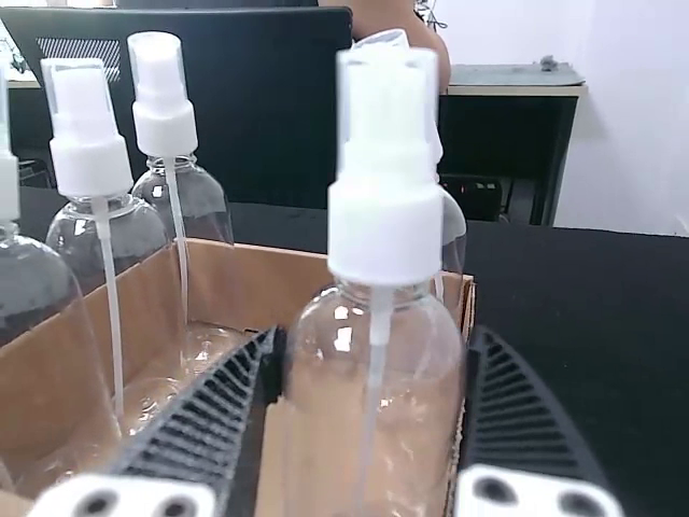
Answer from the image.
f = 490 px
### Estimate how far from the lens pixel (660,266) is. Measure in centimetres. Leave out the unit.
32.0

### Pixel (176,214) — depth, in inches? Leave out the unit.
7.9

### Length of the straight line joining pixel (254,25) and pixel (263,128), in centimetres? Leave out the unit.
14.0

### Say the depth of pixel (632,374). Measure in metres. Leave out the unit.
0.231

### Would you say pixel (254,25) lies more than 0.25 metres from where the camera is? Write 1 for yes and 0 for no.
1

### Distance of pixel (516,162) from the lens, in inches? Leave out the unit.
63.6

